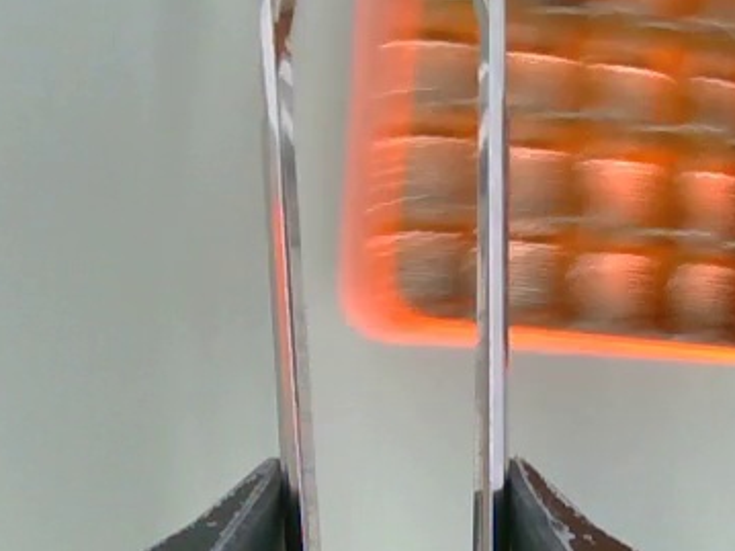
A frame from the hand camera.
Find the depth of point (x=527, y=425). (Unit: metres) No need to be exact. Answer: About 0.36 m from the camera.
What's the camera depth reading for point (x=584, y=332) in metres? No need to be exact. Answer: That's 0.31 m.
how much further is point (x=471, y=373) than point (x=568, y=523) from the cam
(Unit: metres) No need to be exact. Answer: Point (x=471, y=373) is 0.25 m farther back.
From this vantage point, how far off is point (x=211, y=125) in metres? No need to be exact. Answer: 0.36 m, roughly.
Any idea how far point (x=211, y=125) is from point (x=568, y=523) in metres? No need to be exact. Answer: About 0.29 m.
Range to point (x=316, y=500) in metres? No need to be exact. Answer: 0.35 m from the camera.
